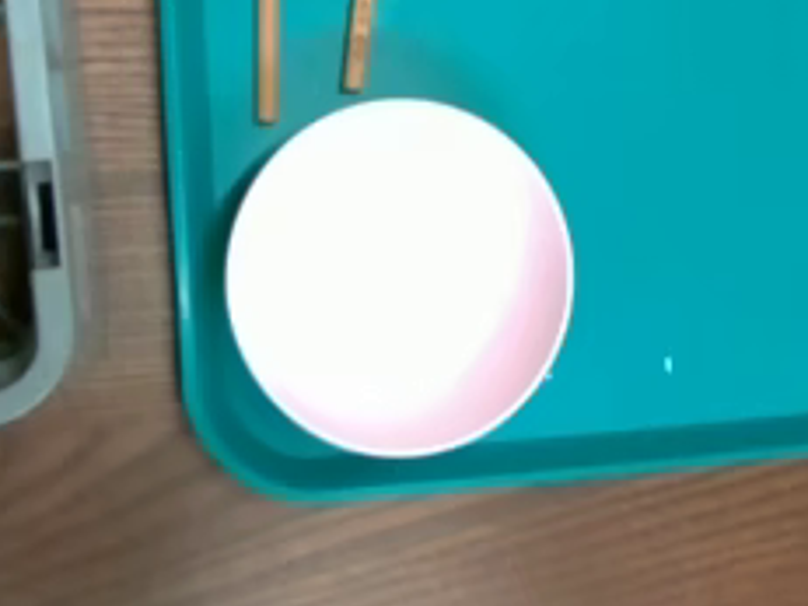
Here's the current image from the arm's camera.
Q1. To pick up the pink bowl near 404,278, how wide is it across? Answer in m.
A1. 0.118

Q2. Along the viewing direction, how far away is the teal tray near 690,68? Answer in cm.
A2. 45.6

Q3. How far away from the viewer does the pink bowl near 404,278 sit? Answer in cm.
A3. 41.3

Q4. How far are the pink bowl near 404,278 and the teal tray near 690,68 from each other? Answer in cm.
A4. 14.9

